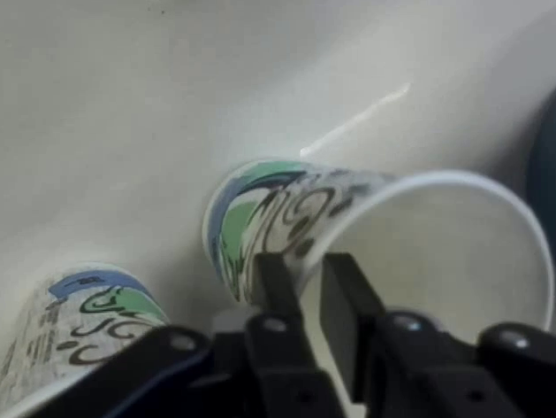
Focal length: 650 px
Which of the spot at x=471, y=383 or the spot at x=45, y=89 is the shorter distance from the camera?
spot at x=471, y=383
distance camera the spot at x=57, y=293
Report lengths in cm. Just the number.
24
Tell me how far into the scene the spot at x=43, y=383 sits, measured from the camera. Report lengths in cm. Just the number.
17
